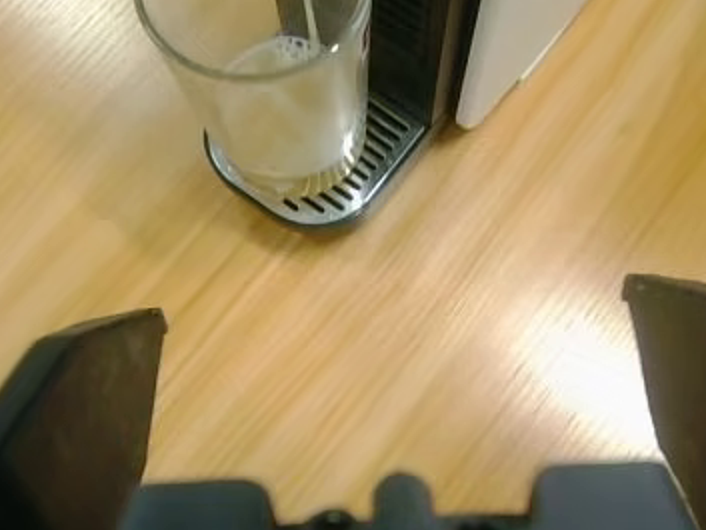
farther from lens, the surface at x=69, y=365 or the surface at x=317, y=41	the surface at x=317, y=41
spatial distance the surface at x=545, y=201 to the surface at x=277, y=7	14.6 cm
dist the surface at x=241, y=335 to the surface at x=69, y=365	18.3 cm
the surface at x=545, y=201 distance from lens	29.0 cm
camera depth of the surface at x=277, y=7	26.6 cm
